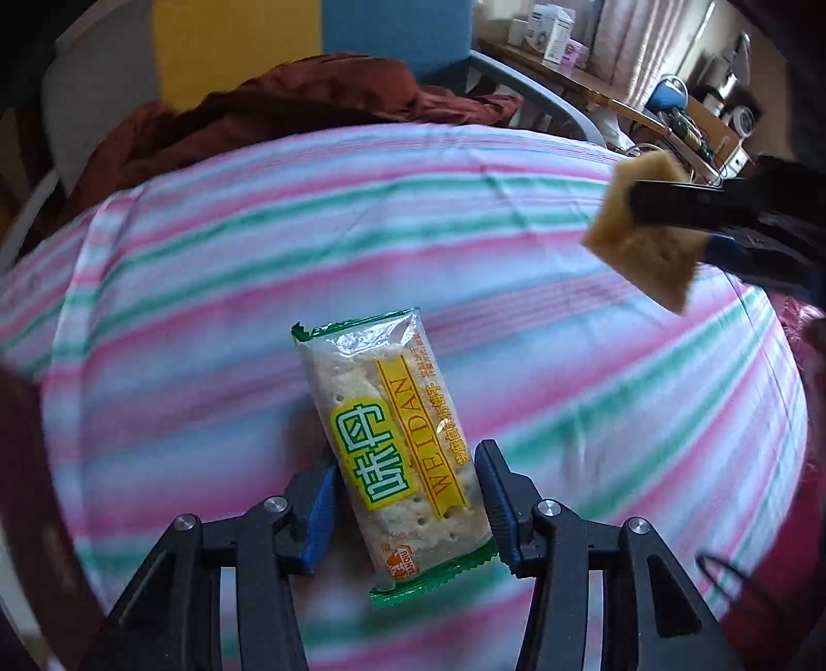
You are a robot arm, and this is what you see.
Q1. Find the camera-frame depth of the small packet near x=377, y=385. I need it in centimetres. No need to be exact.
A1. around 10 cm

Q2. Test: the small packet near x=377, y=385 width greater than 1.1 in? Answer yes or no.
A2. yes

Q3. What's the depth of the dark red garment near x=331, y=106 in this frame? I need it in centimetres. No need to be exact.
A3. around 25 cm

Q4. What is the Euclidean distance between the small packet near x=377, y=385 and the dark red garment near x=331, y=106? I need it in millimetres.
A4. around 331 mm

